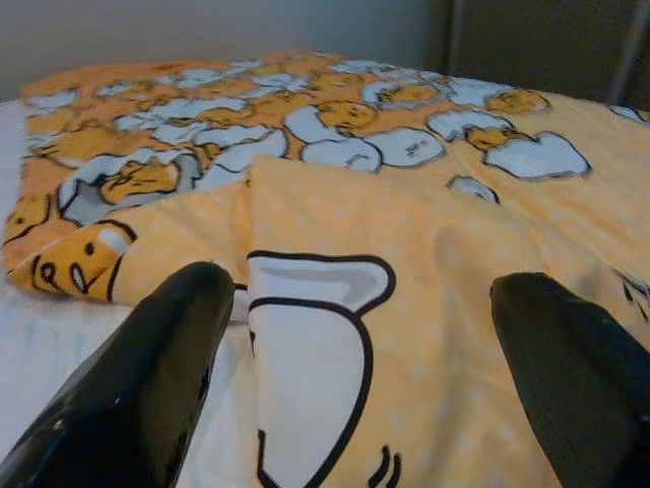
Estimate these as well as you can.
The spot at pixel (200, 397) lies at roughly 8 cm from the camera.
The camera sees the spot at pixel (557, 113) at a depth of 60 cm.
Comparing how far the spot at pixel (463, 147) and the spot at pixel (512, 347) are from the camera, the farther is the spot at pixel (463, 147).
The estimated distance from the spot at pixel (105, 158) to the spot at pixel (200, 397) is 56 cm.
